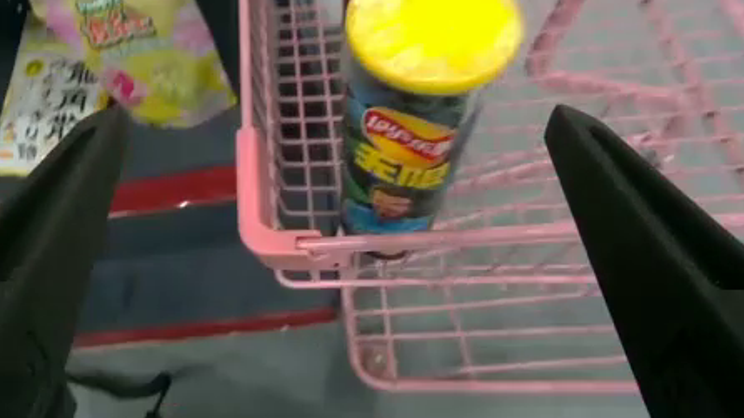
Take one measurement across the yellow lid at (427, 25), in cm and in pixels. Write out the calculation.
Physical size ≈ 6.4 cm
Edges: (346, 25), (521, 25)
Size in pixels = 521 − 346 = 175 px
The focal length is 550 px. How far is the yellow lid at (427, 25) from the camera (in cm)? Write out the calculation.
Depth = focal length × physical size / size in pixels = 550 × 6.4 / 175 = 20.1 cm
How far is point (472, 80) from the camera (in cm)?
19.3
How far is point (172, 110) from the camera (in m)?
0.578
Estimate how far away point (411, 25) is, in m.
0.205
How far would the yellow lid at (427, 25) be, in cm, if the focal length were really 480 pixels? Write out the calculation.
Depth = focal length × physical size / size in pixels = 480 × 6.4 / 175 = 17.6 cm
